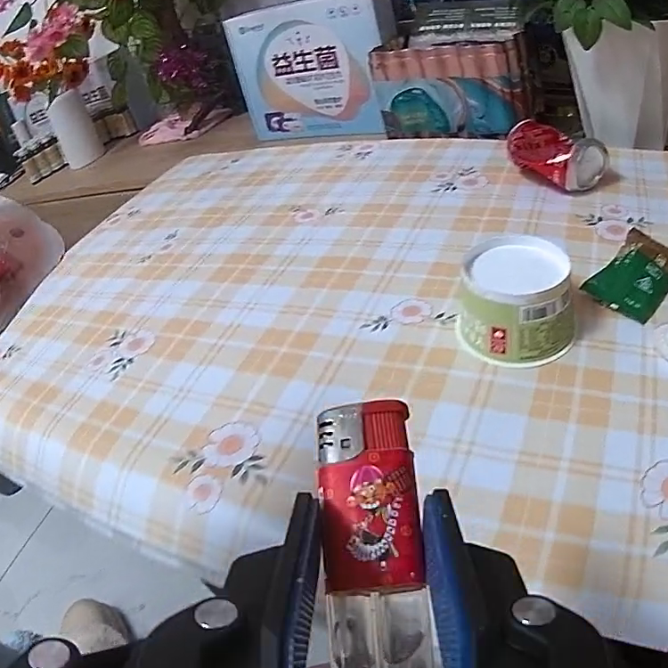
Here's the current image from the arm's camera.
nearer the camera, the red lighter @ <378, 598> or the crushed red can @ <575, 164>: the red lighter
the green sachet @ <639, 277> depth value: 37 cm
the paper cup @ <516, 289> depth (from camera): 33 cm
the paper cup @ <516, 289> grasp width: 7 cm
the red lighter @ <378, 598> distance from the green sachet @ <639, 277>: 35 cm
